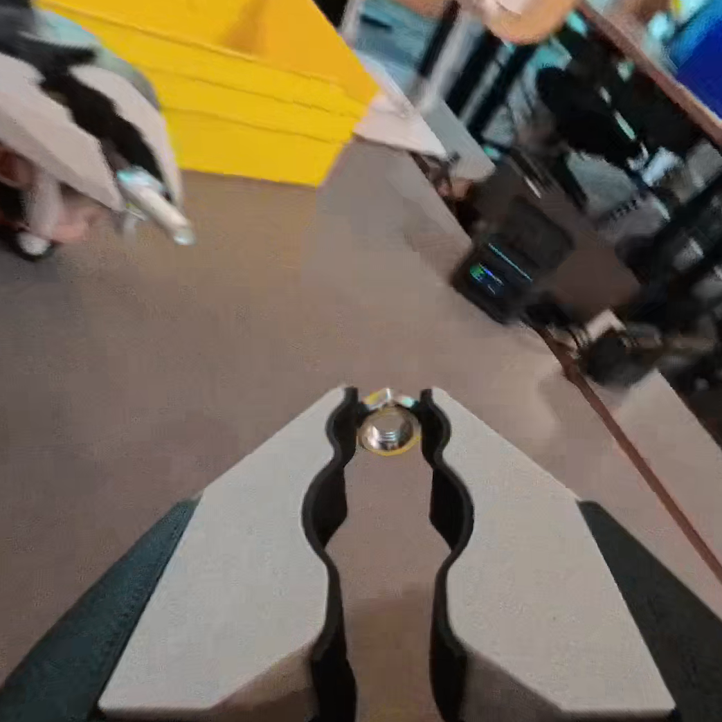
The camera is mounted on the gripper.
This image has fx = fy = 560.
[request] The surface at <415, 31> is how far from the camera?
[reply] 360.4 cm
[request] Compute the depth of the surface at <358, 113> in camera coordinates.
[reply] 50.7 cm
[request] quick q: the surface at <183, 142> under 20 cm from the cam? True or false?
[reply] false
